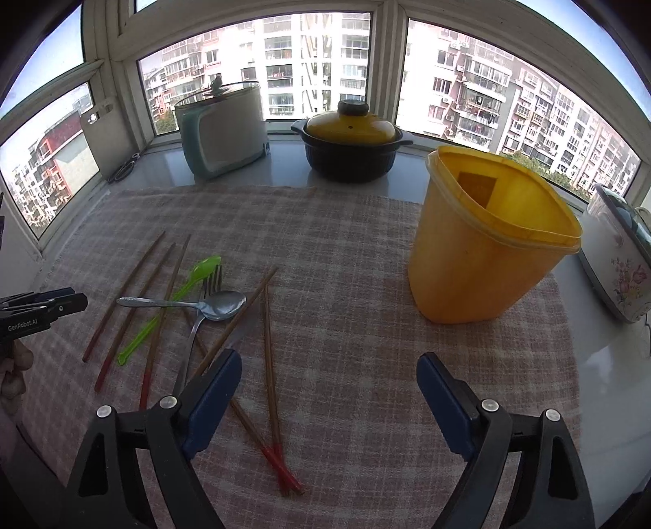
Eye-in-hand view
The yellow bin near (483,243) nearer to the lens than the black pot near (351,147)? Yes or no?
yes
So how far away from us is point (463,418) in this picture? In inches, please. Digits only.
2.5
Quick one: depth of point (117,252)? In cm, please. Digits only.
29.2
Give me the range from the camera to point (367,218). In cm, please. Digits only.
32.5
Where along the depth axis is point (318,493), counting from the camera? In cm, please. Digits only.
14.6
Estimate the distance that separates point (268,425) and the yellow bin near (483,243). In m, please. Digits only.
0.210
